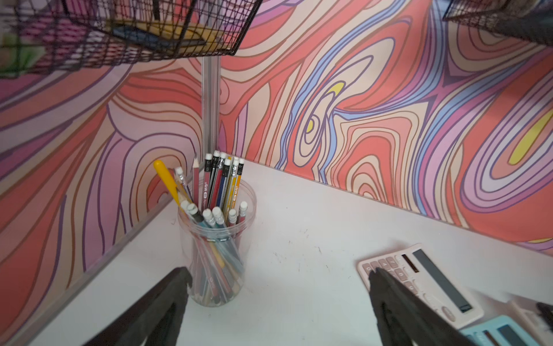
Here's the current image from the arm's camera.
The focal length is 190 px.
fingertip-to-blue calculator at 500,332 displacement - right 33 centimeters, then down 24 centimeters, then forward 9 centimeters
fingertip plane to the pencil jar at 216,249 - 9 centimeters
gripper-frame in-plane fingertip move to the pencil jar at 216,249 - left 7 centimeters, then down 8 centimeters
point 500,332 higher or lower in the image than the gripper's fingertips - lower
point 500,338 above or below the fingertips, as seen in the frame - below
